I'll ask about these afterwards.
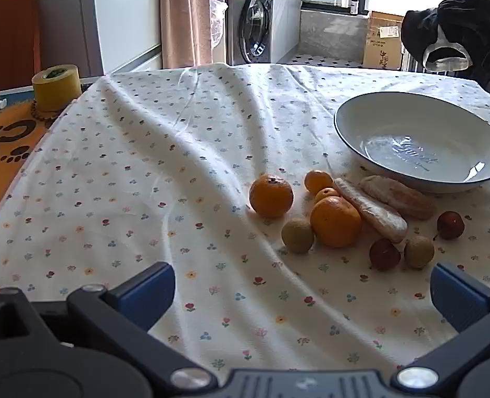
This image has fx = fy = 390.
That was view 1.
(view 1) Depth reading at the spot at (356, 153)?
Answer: Approximately 0.364 m.
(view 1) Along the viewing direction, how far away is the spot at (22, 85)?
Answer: Approximately 0.952 m.
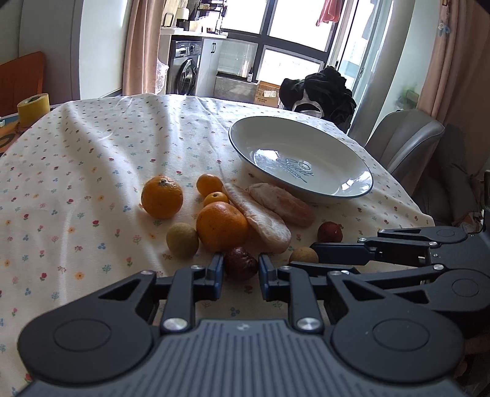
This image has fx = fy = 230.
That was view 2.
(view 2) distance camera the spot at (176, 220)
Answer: Approximately 0.206 m.
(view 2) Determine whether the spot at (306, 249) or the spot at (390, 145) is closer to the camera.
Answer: The spot at (306, 249).
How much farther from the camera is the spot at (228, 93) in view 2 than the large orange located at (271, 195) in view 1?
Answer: 2.360 m.
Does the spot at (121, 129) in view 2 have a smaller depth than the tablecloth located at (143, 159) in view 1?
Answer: Yes.
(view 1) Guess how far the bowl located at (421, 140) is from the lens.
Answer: Approximately 0.442 m.
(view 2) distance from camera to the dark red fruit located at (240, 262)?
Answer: Approximately 0.138 m.
